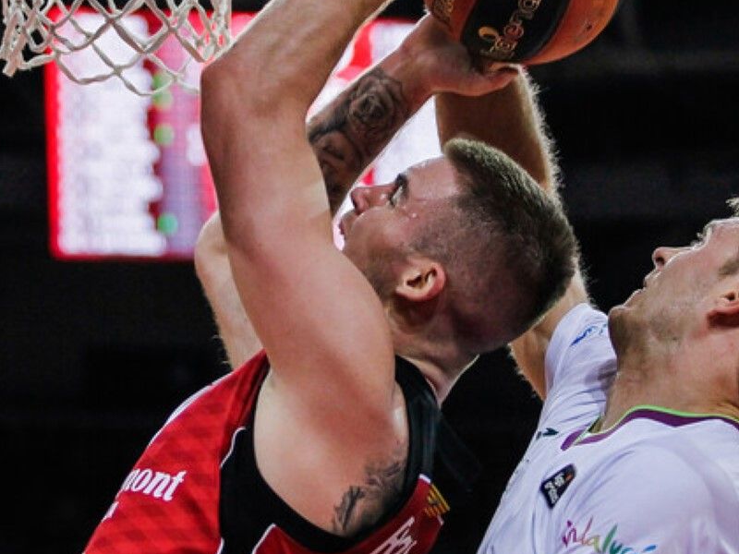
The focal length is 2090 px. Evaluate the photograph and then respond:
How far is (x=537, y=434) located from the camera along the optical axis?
10.7ft

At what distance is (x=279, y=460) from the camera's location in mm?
2698

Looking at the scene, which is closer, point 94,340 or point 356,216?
point 356,216

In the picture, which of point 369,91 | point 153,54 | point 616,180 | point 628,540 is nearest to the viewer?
point 628,540

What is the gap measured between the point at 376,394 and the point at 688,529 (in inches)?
16.4

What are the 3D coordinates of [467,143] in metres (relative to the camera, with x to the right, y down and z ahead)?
(0.14, -0.19, 2.96)

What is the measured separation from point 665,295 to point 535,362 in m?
0.73

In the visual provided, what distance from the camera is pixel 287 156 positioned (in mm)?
2650

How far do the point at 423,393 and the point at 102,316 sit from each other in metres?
15.7

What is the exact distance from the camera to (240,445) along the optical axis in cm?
277

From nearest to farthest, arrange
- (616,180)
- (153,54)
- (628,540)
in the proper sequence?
(628,540) < (153,54) < (616,180)

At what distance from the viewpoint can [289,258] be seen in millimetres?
2602

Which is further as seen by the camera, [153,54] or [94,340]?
[94,340]

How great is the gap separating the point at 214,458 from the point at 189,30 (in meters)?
1.35

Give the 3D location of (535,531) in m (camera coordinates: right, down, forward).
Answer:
(0.22, 0.34, 2.84)

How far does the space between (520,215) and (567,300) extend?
1.95 feet

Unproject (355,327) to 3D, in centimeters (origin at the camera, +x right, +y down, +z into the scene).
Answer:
(-2, 6, 260)

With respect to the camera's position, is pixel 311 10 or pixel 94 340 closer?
pixel 311 10

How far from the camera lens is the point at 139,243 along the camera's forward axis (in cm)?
1178

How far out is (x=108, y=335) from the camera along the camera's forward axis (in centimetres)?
1828

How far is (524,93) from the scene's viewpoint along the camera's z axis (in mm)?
3437

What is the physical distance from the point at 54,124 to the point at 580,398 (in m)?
8.94

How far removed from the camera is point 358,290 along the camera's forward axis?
2.64 metres
